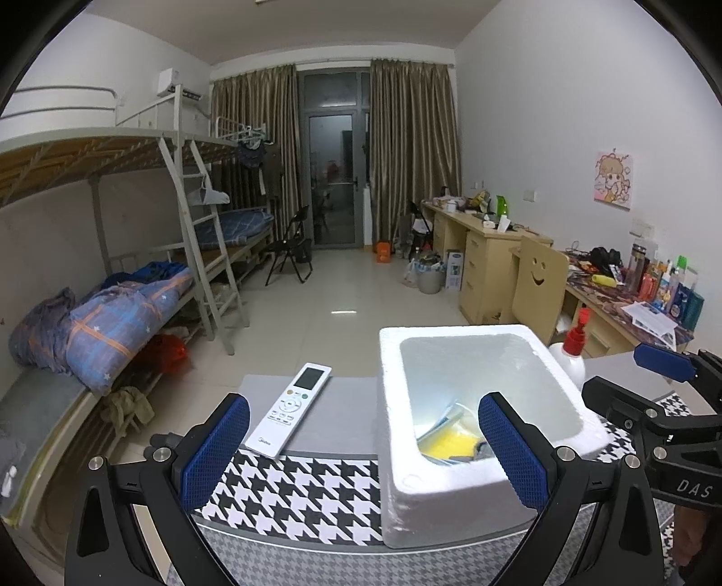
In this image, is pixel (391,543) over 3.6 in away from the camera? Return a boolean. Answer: true
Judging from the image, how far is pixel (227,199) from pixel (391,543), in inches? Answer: around 74.0 in
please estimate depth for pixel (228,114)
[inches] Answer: around 106.9 in
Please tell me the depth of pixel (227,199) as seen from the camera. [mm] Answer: around 1538 mm
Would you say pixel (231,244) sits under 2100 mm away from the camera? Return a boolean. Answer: false
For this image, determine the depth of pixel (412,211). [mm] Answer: around 2943 mm
